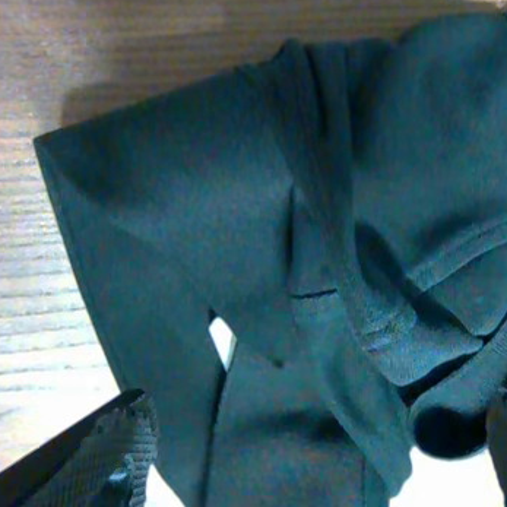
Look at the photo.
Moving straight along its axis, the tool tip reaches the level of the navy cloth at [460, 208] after 7.1 centimetres.
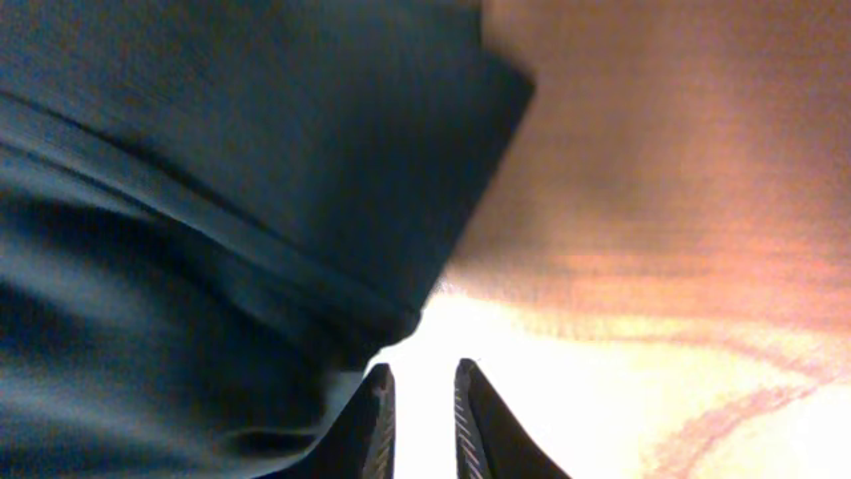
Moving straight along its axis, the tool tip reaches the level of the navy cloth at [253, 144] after 4.5 centimetres.
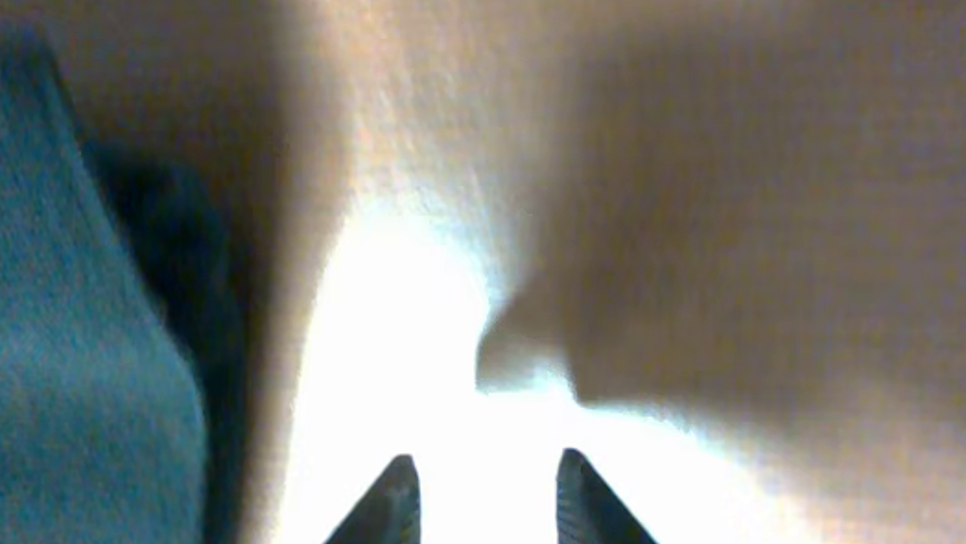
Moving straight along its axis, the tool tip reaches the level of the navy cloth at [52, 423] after 3.4 centimetres.
